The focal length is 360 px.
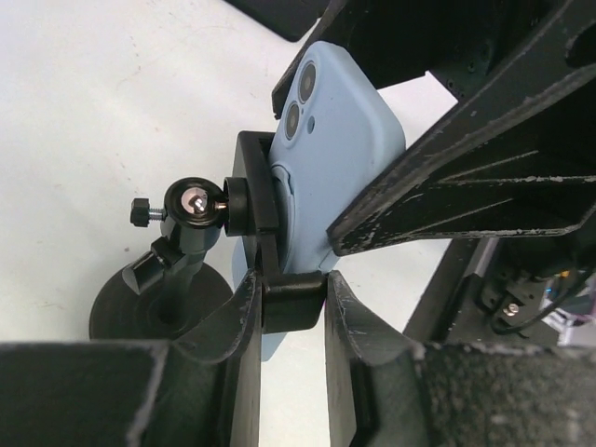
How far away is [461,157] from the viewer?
9.7cm

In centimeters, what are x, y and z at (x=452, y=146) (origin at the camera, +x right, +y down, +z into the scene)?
(3.8, -2.0, 9.1)

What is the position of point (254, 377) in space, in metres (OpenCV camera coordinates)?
(-0.012, 0.040, 0.095)

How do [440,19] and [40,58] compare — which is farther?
[40,58]

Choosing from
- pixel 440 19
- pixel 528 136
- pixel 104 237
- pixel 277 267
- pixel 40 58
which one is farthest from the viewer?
pixel 40 58

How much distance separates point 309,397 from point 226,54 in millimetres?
392

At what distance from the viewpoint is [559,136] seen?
0.10m

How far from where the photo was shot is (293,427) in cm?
29.5

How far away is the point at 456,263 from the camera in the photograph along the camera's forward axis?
410 mm

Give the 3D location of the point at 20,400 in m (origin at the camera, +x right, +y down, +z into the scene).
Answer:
(-0.024, 0.015, 0.031)

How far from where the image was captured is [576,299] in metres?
0.42

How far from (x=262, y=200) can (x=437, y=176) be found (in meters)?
0.07

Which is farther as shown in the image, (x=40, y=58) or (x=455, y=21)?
(x=40, y=58)

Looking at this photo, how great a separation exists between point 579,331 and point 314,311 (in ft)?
1.40

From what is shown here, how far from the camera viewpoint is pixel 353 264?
1.221ft

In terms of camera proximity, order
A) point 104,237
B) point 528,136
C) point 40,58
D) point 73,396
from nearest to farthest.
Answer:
point 73,396 < point 528,136 < point 104,237 < point 40,58

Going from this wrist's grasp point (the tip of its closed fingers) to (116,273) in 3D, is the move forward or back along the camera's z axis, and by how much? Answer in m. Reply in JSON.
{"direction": "forward", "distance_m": 0.135}

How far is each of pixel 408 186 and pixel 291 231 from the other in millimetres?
54

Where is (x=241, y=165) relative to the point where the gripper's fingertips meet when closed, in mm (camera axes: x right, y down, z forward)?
(-26, -46, 20)

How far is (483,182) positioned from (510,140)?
0.043 ft

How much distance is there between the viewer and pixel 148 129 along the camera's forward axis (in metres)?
0.37

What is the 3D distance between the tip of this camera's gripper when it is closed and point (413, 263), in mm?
273

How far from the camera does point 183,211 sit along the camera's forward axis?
0.500 feet

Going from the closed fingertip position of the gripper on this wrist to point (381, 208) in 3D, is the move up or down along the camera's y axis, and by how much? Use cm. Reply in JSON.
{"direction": "up", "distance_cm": 2.3}

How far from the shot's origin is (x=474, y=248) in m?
0.43

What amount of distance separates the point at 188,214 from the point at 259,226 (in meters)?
0.03

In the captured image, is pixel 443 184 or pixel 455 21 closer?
pixel 443 184
